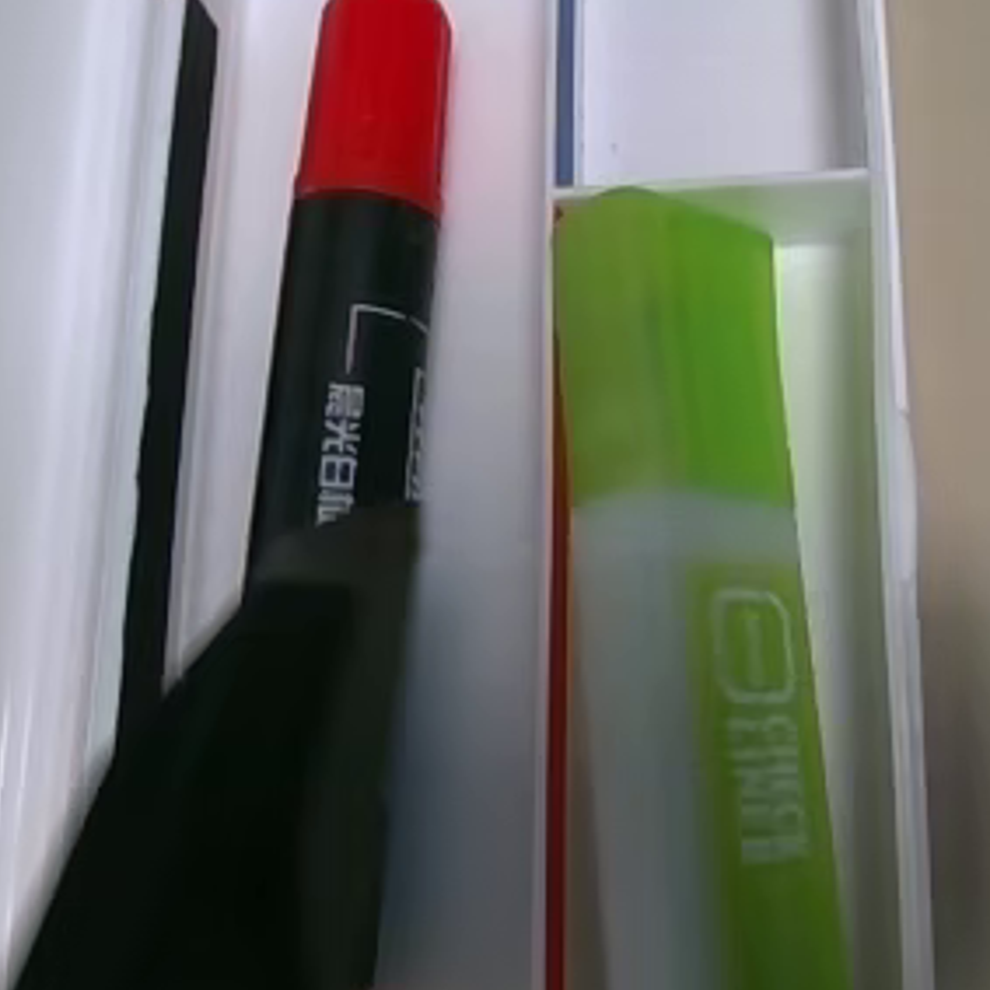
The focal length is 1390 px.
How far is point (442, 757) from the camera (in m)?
0.153
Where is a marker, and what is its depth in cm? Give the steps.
Location: (344, 400)
Edge pixels: (284, 266), (430, 283)
Size in pixels = √((430 − 284)² + (283 − 266)²) = 147 px
Real size ≈ 1.7 cm
Distance from the camera = focal length × real size ÷ size in pixels = 1390 × 1.7 ÷ 147 = 16.1 cm
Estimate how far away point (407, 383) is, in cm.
15.8
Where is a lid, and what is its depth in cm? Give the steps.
Location: (666, 295)
Edge pixels: (656, 197), (680, 487)
Size in pixels = √((680 − 656)² + (487 − 197)²) = 291 px
Real size ≈ 3.4 cm
Distance from the camera = focal length × real size ÷ size in pixels = 1390 × 3.4 ÷ 291 = 16.2 cm
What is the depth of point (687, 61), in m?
0.172
